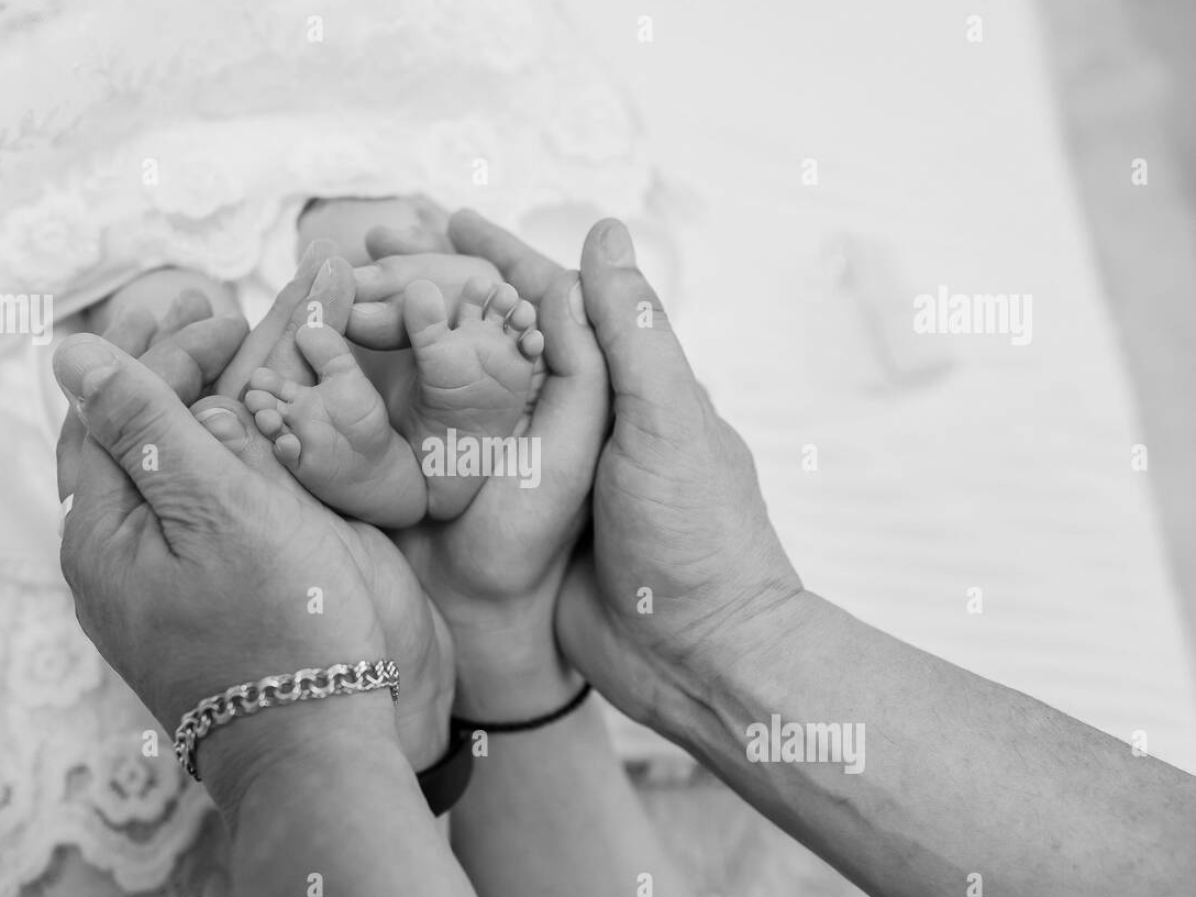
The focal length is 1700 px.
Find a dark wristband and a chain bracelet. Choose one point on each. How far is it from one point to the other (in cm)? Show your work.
Dark wristband: pixel (524, 721), depth ~ 60.1 cm
Chain bracelet: pixel (277, 697), depth ~ 46.9 cm
Gap in the image plane ~ 7.5 cm
Depth gap = 60.1 - 46.9 = 13.2 cm
Straight-line distance = sqrt(gap in the image plane**2 + depth gap**2) = sqrt(7.5**2 + 13.2**2) = 15.2 cm
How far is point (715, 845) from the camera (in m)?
0.665
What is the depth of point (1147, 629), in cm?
66.6
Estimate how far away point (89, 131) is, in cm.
57.8
